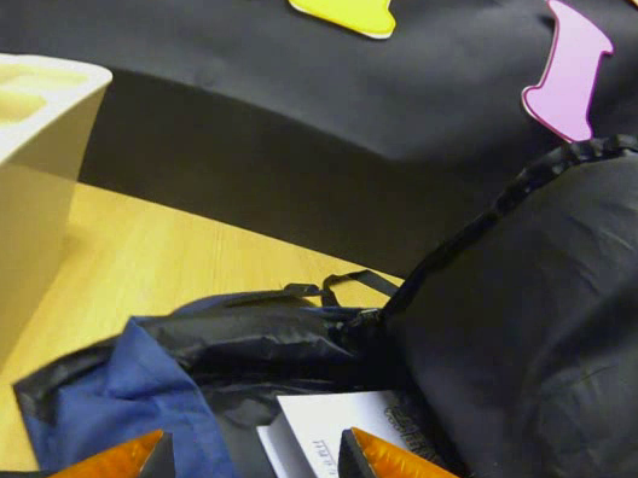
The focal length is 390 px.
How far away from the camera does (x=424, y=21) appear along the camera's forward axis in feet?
1.316

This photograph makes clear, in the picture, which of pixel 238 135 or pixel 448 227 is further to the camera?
pixel 448 227

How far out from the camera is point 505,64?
1.394 ft

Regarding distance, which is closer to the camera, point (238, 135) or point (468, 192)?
point (238, 135)

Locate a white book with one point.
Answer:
(319,461)

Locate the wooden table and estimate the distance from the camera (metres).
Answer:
[138, 254], 0.351 metres

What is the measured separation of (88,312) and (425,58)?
1.577 feet

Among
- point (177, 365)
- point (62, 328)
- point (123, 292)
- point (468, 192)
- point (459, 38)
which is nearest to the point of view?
point (177, 365)

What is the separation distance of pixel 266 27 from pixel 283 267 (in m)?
0.334

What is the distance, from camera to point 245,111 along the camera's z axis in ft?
1.374

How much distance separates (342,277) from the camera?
503 millimetres

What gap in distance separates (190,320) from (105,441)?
88 millimetres

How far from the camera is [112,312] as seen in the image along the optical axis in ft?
0.864

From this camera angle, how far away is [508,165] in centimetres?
48.8

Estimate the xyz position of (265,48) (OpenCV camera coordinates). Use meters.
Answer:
(-0.053, -0.255, 0.395)

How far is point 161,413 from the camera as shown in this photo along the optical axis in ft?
0.499

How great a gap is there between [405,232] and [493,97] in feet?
0.832

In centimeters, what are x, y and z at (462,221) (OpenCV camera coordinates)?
(20.9, -3.3, 53.2)

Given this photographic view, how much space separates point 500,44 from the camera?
16.28 inches
